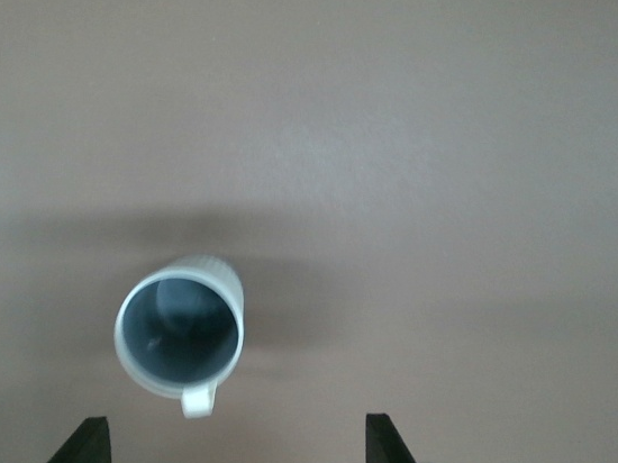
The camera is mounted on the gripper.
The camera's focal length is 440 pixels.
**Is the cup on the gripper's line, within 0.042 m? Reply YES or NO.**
NO

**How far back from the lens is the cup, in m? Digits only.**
0.374

